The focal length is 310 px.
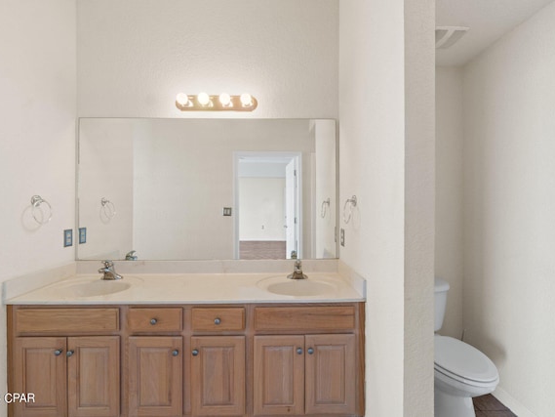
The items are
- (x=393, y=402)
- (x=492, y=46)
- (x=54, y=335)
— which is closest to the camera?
(x=393, y=402)

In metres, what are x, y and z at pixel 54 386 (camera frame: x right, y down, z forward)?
(-1.15, 0.91, 1.58)

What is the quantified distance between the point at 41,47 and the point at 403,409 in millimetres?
2613

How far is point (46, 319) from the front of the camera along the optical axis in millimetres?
1580

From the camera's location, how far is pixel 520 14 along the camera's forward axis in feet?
5.77

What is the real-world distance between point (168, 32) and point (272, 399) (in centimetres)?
240

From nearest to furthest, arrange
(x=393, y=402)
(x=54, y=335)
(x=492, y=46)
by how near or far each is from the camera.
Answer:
1. (x=393, y=402)
2. (x=54, y=335)
3. (x=492, y=46)

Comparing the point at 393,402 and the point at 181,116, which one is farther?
the point at 181,116

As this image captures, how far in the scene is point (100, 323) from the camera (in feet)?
5.20

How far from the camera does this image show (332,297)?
1.63m

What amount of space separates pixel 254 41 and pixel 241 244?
1.43m

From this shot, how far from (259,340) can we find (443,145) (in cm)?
195

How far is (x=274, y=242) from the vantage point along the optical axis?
2186 millimetres

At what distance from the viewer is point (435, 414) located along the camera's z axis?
67.6 inches

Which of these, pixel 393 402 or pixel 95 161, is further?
pixel 95 161

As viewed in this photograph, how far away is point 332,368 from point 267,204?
1.12 metres

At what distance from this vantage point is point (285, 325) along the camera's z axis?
5.30 feet

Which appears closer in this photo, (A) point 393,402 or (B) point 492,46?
(A) point 393,402

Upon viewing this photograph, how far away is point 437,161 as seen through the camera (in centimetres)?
237

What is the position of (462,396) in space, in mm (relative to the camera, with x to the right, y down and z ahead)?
(957, 968, 1586)

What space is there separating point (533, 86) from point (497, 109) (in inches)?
10.1

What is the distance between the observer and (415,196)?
1163mm

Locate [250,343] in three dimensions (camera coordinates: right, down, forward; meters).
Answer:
(-0.14, 0.71, 1.62)
